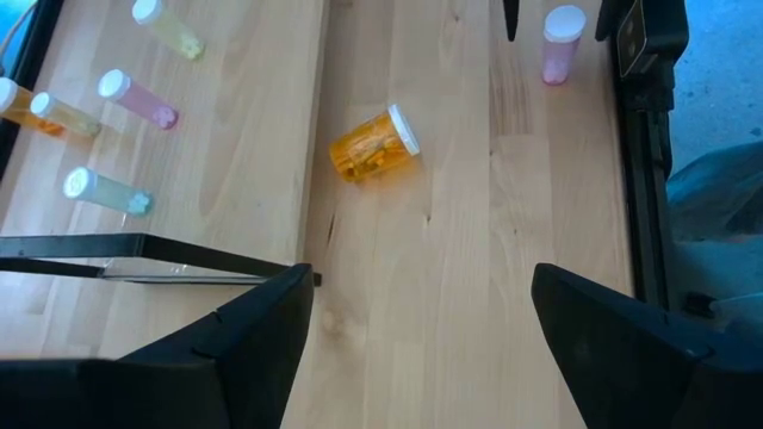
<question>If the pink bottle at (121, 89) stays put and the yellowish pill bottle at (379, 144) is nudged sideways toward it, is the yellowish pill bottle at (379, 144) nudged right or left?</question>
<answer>Left</answer>
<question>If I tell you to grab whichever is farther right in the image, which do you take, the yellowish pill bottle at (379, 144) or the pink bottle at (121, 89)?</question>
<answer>The yellowish pill bottle</answer>
